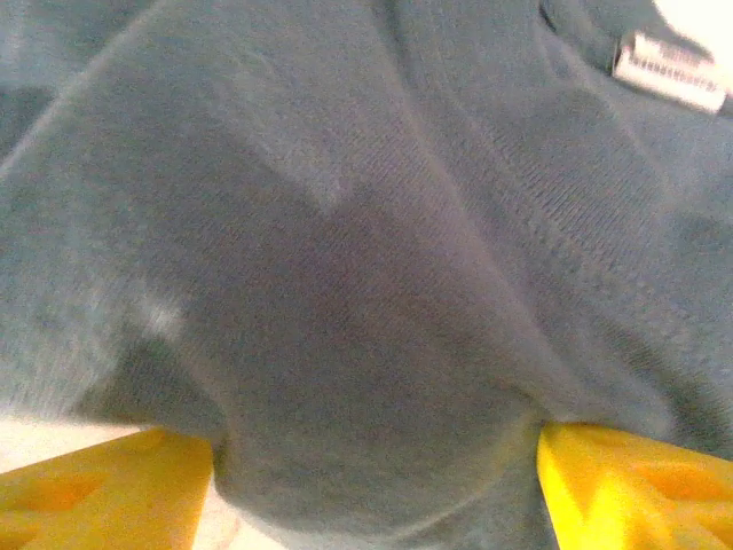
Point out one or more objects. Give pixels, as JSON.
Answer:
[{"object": "small white label", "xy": [670, 71]}]

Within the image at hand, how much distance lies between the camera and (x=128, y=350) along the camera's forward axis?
0.265ft

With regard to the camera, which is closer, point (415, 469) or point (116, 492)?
point (116, 492)

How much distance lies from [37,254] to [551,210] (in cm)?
10.4

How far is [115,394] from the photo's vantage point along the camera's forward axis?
0.265 ft

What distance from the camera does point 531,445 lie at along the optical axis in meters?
0.095

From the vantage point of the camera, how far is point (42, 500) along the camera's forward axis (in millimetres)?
67

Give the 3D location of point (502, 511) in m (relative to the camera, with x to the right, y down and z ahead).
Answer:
(0.029, 0.051, 0.096)

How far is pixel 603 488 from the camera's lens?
69 millimetres

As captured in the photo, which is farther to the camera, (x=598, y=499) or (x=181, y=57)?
(x=181, y=57)

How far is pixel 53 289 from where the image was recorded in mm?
80

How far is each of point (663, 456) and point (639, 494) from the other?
0.047 ft

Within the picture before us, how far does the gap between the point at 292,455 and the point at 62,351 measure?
0.045 metres

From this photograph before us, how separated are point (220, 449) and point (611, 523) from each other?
69 mm

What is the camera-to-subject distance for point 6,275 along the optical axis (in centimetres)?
8.0

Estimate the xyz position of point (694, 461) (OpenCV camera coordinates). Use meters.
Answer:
(0.052, 0.030, 0.071)

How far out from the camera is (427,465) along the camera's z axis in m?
0.089
